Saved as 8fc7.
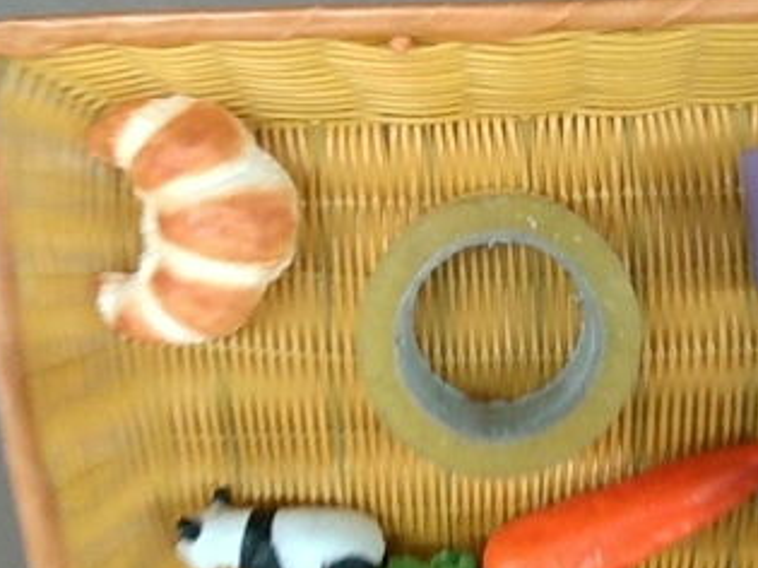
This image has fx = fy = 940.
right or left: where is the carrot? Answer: Right.
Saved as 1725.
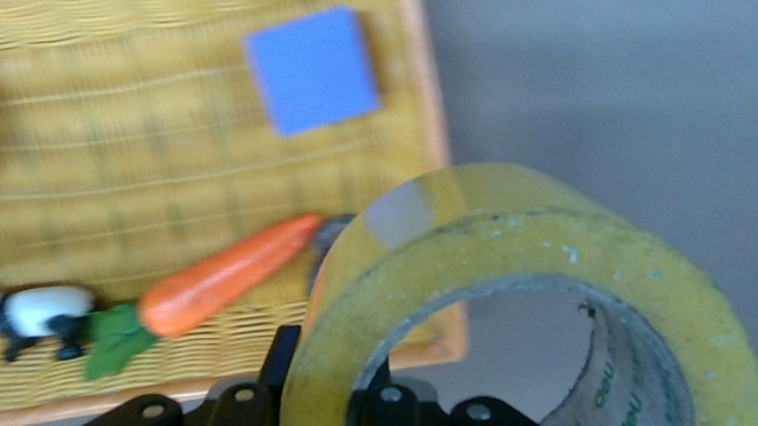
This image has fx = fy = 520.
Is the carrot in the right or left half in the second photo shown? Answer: Left.
